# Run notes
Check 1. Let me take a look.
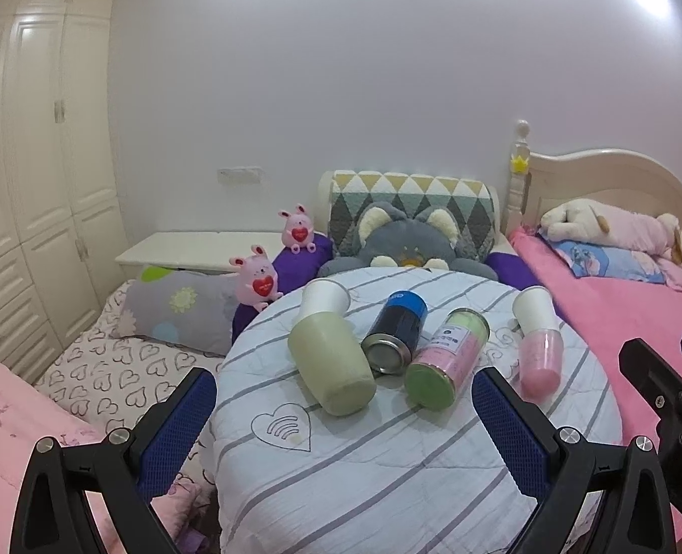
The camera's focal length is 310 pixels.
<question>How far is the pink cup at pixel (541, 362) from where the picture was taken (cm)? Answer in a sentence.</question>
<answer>The pink cup at pixel (541, 362) has a depth from the camera of 29.8 centimetres.</answer>
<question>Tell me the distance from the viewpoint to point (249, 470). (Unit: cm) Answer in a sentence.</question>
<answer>Point (249, 470) sits 24.8 centimetres from the camera.</answer>
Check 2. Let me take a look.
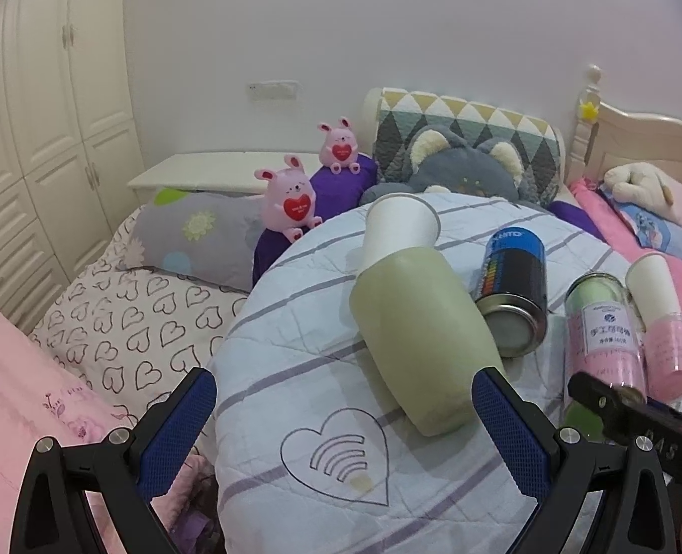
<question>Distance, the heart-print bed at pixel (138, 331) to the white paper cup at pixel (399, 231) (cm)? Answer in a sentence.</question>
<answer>The white paper cup at pixel (399, 231) lies at a distance from the heart-print bed at pixel (138, 331) of about 83.6 centimetres.</answer>
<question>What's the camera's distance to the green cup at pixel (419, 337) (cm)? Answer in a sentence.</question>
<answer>The camera is separated from the green cup at pixel (419, 337) by 16.3 centimetres.</answer>
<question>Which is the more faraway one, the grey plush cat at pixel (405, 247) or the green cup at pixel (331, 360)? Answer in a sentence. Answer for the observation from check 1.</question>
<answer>Of the grey plush cat at pixel (405, 247) and the green cup at pixel (331, 360), the one with the larger depth is the grey plush cat.</answer>
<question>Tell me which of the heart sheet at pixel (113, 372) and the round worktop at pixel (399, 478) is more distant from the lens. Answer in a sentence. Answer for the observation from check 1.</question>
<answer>Of the heart sheet at pixel (113, 372) and the round worktop at pixel (399, 478), the more distant from the viewpoint is the heart sheet.</answer>
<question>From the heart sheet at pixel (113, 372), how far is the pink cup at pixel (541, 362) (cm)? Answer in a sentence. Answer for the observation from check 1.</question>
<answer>The heart sheet at pixel (113, 372) and the pink cup at pixel (541, 362) sit about 122.8 centimetres from each other.</answer>
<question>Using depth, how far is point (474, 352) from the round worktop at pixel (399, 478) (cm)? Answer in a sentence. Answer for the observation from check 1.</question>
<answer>The 3D distance between point (474, 352) and the round worktop at pixel (399, 478) comes to 16.9 centimetres.</answer>
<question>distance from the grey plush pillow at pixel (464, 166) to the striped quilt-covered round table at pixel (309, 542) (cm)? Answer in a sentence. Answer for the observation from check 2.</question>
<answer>The actual distance between the grey plush pillow at pixel (464, 166) and the striped quilt-covered round table at pixel (309, 542) is close to 91.4 centimetres.</answer>
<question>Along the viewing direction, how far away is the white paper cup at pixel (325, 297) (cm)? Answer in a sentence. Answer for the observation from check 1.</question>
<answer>The distance from the camera to the white paper cup at pixel (325, 297) is 42.1 centimetres.</answer>
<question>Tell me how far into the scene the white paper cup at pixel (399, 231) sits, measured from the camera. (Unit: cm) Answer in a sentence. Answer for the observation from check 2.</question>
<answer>By my estimate, the white paper cup at pixel (399, 231) is 24.4 centimetres from the camera.</answer>
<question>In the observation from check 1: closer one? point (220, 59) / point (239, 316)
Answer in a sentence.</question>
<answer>From the camera's viewpoint, the closer of point (220, 59) and point (239, 316) is point (239, 316).</answer>
